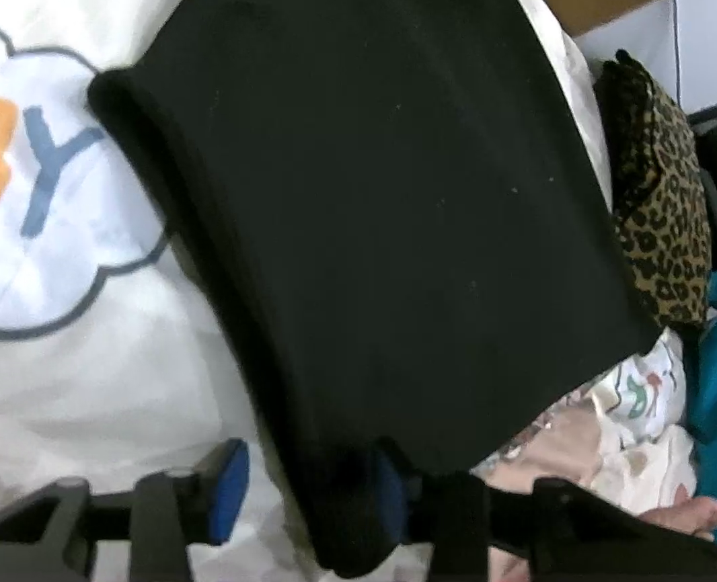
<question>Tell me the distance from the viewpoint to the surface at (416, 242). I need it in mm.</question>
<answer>230 mm</answer>
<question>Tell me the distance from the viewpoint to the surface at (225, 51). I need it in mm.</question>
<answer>185 mm</answer>
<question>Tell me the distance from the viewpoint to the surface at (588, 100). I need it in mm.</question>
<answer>456 mm</answer>
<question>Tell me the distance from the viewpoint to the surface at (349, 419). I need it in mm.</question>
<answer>184 mm</answer>
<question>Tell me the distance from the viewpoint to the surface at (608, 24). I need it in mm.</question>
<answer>493 mm</answer>
